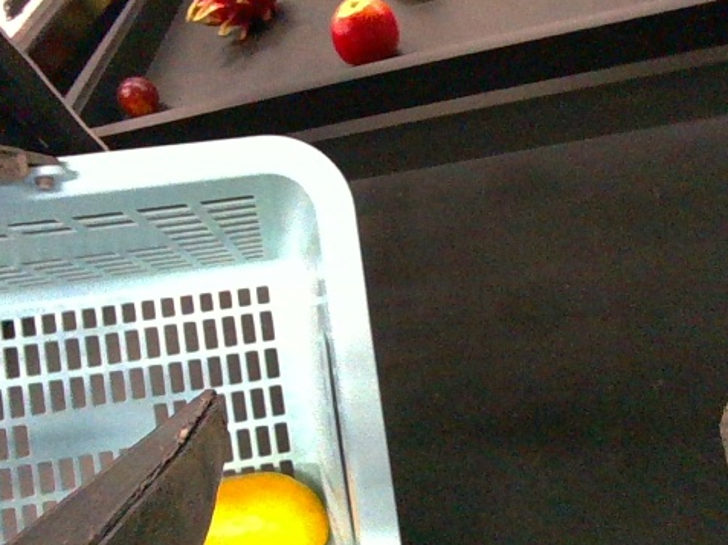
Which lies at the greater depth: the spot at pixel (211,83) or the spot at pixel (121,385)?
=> The spot at pixel (211,83).
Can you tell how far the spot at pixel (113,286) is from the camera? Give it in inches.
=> 17.5 inches.
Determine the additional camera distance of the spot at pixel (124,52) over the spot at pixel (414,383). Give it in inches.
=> 19.5 inches.
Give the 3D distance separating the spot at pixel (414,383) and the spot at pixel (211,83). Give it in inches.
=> 25.9 inches.
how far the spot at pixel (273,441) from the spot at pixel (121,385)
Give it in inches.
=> 4.6 inches.
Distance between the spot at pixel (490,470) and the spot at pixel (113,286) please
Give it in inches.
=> 12.3 inches.
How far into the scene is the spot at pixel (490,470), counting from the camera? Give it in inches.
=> 18.4 inches.
